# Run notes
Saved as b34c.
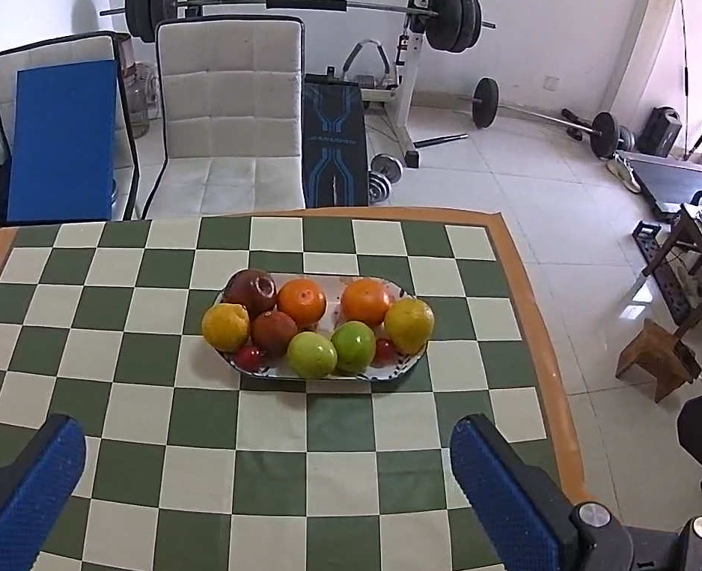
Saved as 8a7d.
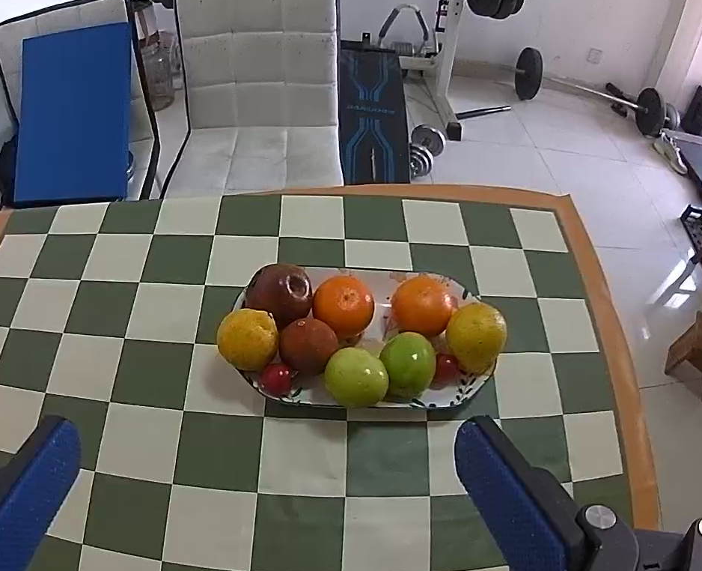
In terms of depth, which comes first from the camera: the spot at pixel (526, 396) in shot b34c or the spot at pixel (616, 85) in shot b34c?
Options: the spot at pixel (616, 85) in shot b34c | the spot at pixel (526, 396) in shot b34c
the spot at pixel (526, 396) in shot b34c
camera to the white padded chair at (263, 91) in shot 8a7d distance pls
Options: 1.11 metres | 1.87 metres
1.11 metres
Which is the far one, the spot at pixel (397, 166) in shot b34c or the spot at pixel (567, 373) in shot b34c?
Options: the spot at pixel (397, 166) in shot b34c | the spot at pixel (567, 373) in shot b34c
the spot at pixel (397, 166) in shot b34c
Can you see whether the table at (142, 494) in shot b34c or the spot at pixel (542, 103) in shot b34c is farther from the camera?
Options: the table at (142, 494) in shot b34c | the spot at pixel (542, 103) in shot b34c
the spot at pixel (542, 103) in shot b34c
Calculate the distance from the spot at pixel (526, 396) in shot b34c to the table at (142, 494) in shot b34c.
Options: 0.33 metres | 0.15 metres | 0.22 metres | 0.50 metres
0.50 metres
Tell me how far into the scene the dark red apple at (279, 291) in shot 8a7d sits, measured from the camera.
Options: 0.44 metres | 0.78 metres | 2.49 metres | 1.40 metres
0.44 metres
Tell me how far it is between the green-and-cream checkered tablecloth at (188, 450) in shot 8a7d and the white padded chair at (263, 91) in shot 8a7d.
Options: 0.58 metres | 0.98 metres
0.98 metres
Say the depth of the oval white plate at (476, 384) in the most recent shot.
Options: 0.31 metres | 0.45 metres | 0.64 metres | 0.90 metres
0.45 metres
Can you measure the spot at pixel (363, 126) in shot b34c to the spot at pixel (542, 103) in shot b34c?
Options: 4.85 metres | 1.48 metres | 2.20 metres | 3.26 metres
1.48 metres
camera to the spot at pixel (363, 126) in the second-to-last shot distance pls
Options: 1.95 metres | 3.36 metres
1.95 metres
